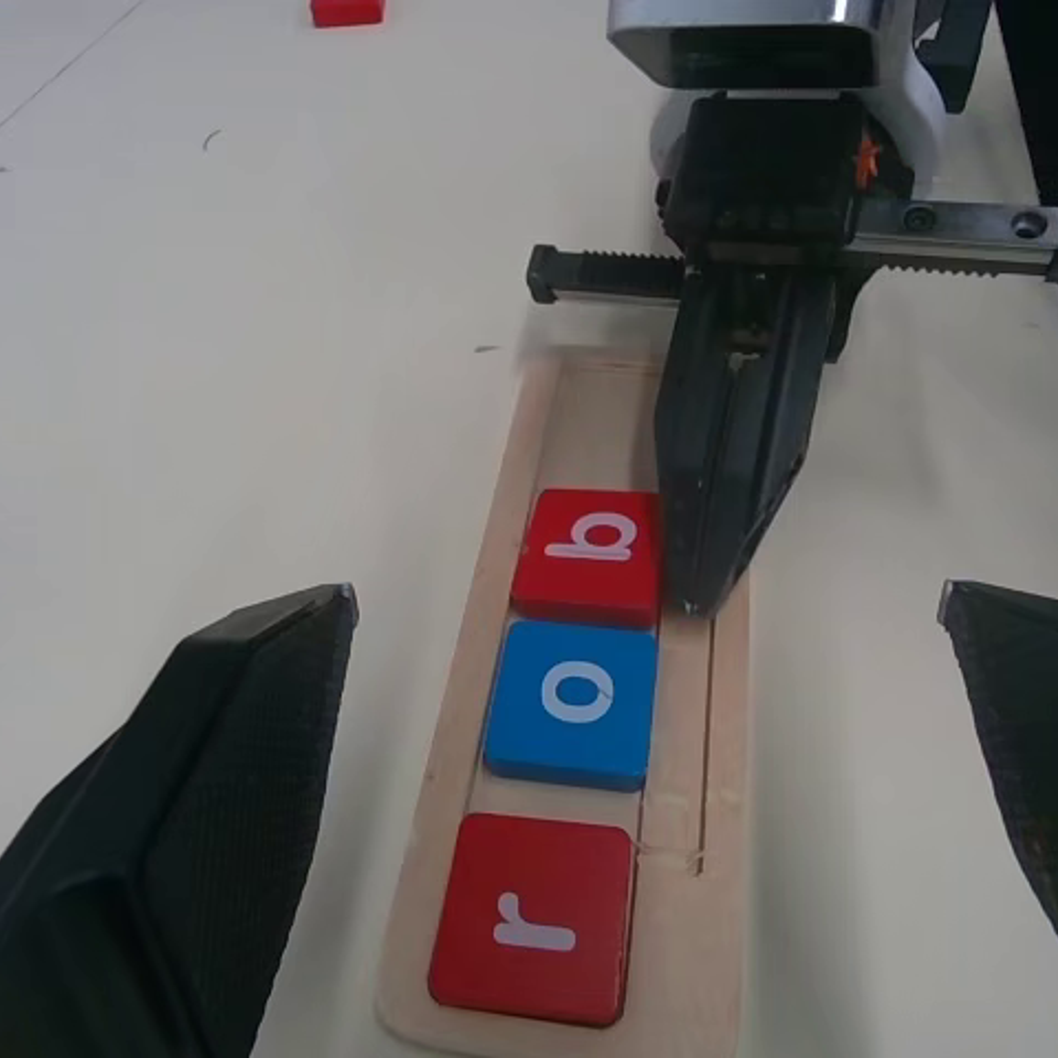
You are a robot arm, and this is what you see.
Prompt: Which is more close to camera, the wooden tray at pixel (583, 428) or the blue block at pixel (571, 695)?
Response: The blue block.

